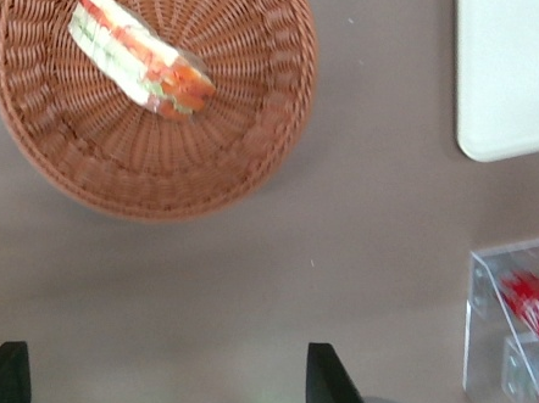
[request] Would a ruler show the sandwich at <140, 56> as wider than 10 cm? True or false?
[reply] false
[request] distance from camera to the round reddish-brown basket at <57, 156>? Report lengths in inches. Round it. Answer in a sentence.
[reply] The round reddish-brown basket at <57, 156> is at a depth of 18 in.
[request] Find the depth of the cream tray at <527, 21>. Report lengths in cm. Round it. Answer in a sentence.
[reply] The cream tray at <527, 21> lies at roughly 48 cm from the camera.
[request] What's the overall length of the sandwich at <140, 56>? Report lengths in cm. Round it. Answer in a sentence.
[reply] The actual length of the sandwich at <140, 56> is close to 14 cm.
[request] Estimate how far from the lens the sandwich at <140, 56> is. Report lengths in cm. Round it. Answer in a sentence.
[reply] From the lens, the sandwich at <140, 56> is about 37 cm away.
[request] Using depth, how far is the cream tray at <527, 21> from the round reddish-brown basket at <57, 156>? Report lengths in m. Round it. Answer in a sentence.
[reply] Measured point to point, the cream tray at <527, 21> and the round reddish-brown basket at <57, 156> are 0.49 m apart.
